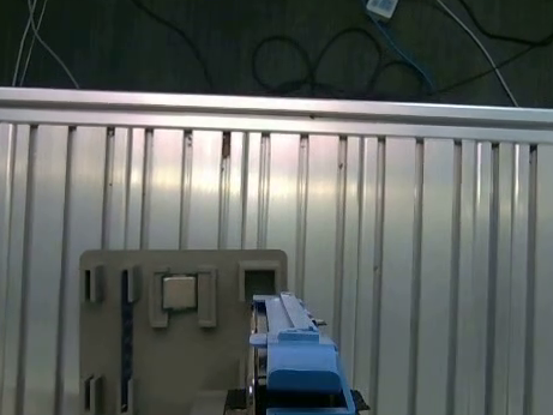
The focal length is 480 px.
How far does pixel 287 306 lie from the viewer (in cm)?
18.2

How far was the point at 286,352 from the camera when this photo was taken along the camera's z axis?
0.127 meters

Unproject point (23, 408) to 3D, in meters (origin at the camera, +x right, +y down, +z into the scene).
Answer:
(-0.256, 0.203, 0.460)

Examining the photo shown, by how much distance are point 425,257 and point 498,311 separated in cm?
9.4

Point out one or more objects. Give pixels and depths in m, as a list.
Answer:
- disk (292,384): 0.119 m
- grey fixture plate (184,331): 0.465 m

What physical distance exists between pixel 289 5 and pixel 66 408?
123.8 cm

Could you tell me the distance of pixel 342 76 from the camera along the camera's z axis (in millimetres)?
1381

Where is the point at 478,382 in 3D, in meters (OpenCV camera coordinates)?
(0.206, 0.179, 0.484)

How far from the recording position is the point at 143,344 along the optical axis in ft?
1.518

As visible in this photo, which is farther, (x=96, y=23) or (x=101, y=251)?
(x=96, y=23)

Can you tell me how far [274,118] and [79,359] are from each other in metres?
0.315

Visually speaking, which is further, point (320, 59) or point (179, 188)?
point (320, 59)

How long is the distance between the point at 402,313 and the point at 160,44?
3.753 feet

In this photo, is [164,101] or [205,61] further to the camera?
[205,61]

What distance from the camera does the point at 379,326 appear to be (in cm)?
48.5

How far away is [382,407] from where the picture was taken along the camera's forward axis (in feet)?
1.567

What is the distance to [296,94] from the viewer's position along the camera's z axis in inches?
53.95

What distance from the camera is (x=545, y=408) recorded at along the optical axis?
486mm
